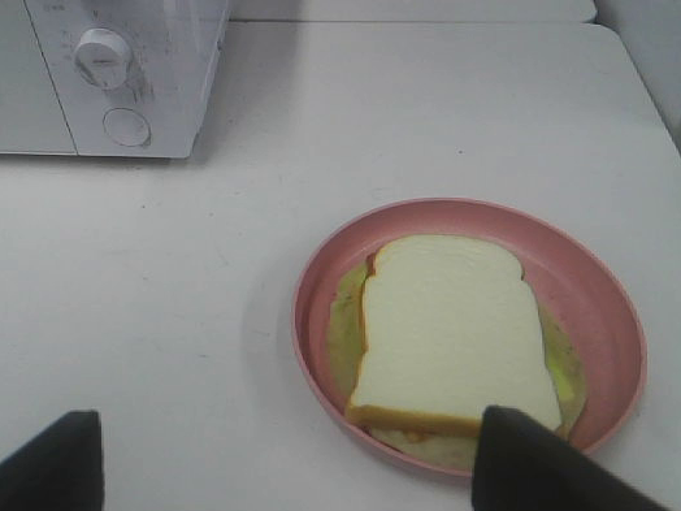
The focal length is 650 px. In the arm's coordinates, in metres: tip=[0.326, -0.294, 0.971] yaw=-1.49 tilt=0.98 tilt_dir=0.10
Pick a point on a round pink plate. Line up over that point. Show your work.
Round pink plate: pixel (615, 306)
Going straight down, the gripper lands: below the picture
Offset right in the picture ≈ 0.202 m
Offset up in the picture ≈ 0.176 m
Picture right, in the arm's axes = (cos(yaw), sin(yaw)) = (cos(-1.49), sin(-1.49)) = (0.081, -0.997)
Picture up, in the arm's axes = (-sin(yaw), cos(yaw)) = (0.997, 0.081)
Move = offset right × picture right + offset up × picture up = 0.202 × (0.081, -0.997) + 0.176 × (0.997, 0.081) = (0.192, -0.187) m
Goal = tip + move = (0.326, -0.294) + (0.192, -0.187) = (0.518, -0.481) m
Length of the move = √(0.192² + (-0.187)²) = 0.268 m
Lined up to begin with (within 0.02 m)? 0.268 ≥ 0.02, so no
